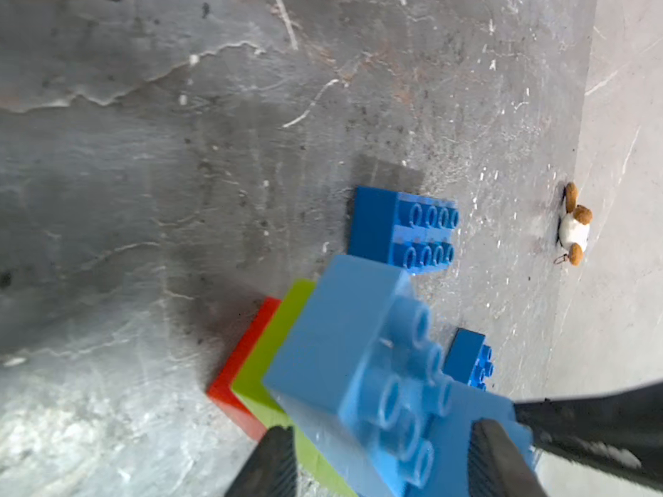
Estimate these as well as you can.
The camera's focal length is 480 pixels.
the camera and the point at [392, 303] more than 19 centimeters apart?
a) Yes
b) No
b
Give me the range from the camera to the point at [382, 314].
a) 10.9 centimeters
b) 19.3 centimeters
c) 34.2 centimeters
a
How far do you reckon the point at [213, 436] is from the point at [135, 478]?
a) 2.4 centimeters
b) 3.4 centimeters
a
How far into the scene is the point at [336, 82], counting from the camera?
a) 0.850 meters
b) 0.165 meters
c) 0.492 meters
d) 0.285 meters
b
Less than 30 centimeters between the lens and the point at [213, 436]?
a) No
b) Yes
b
